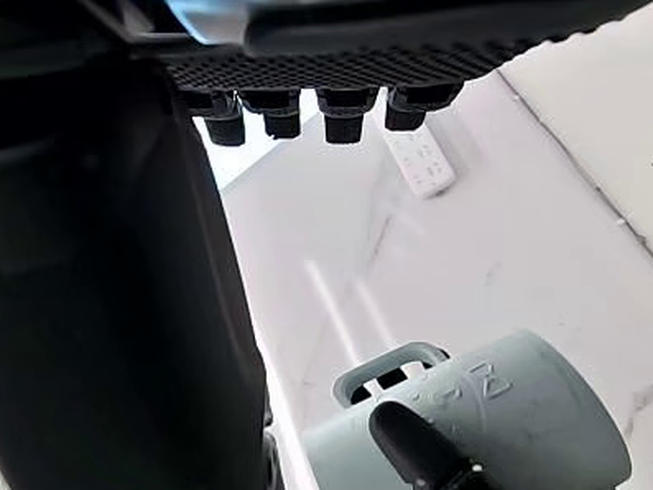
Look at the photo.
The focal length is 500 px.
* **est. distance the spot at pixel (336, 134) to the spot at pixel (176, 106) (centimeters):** 9
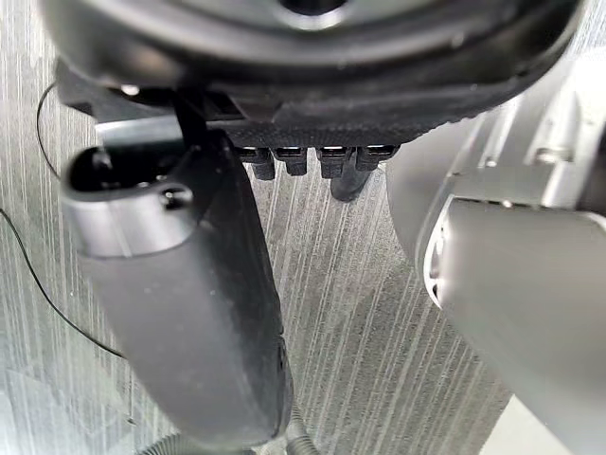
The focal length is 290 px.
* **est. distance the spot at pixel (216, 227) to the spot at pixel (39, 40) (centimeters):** 92
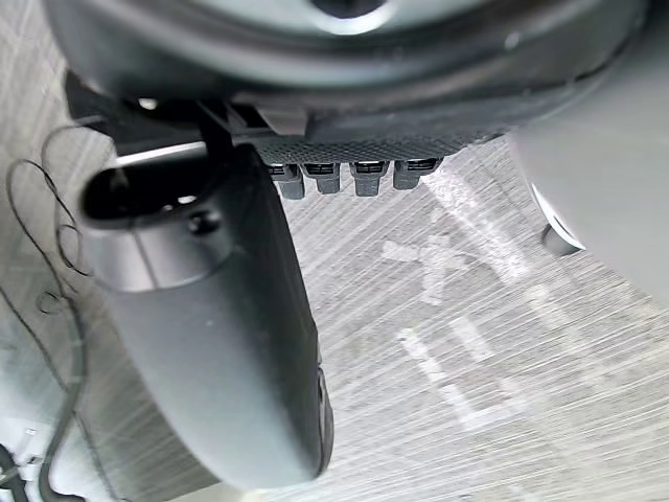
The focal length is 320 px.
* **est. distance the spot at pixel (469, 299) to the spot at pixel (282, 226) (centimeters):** 64
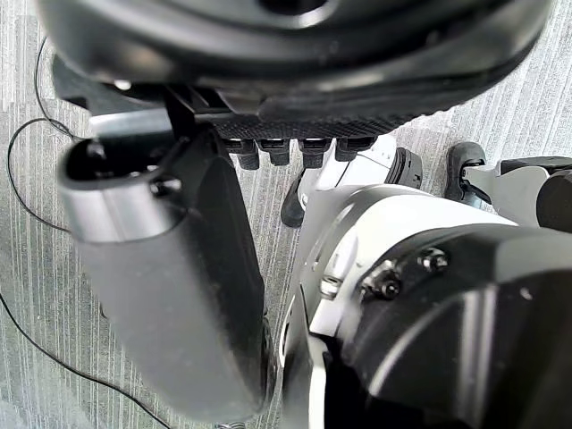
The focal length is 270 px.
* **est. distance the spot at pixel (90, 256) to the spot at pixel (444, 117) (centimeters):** 65
